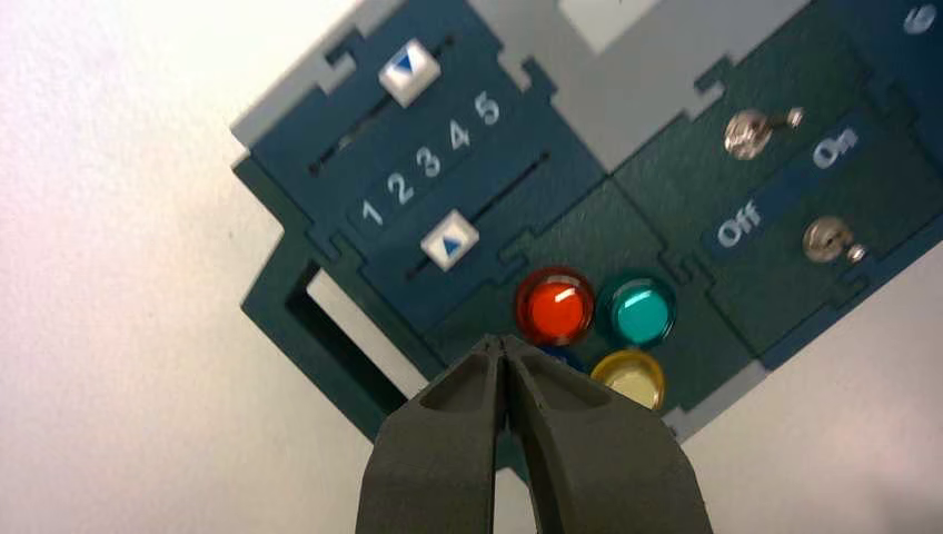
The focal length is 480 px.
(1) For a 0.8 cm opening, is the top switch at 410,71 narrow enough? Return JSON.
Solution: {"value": false}
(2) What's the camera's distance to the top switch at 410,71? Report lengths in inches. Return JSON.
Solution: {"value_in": 6.9}
